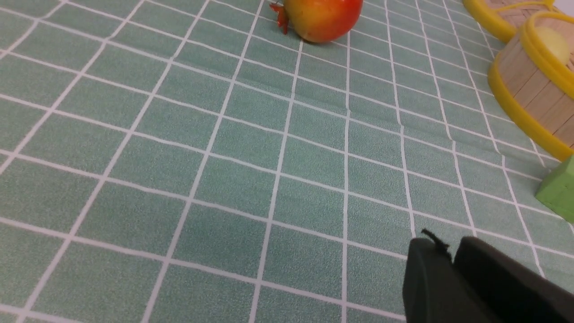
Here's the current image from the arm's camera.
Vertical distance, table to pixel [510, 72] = 1 in
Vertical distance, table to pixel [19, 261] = 0 in
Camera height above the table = 8 in
